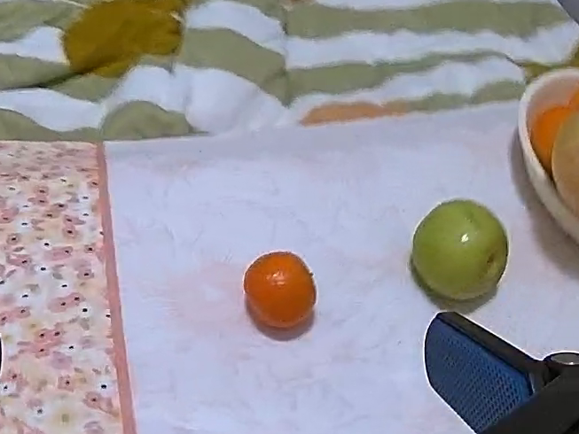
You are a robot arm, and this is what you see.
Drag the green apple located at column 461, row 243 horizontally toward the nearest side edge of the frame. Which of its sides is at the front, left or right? right
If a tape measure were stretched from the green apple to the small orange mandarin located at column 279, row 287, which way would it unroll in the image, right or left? left
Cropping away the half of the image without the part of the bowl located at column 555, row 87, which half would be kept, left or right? right
